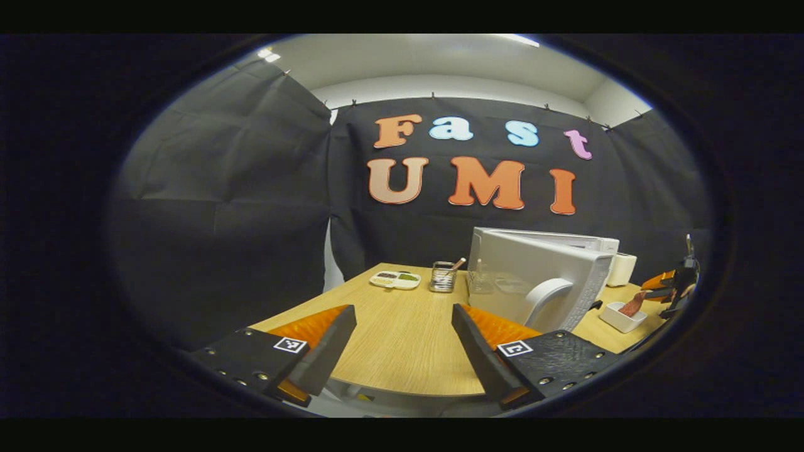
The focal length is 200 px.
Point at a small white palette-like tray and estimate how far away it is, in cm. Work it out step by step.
Location: (394, 280)
Endpoints: (370, 278), (419, 281)
Apparent size = √((419 - 370)² + (281 - 278)²) = 49 px
Real size ≈ 17.3 cm
Depth = focal length · real size / apparent size = 200 · 17.3 / 49 = 70.6 cm
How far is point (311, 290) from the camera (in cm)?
106.1
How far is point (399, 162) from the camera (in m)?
1.016
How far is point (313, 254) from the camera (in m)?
1.058
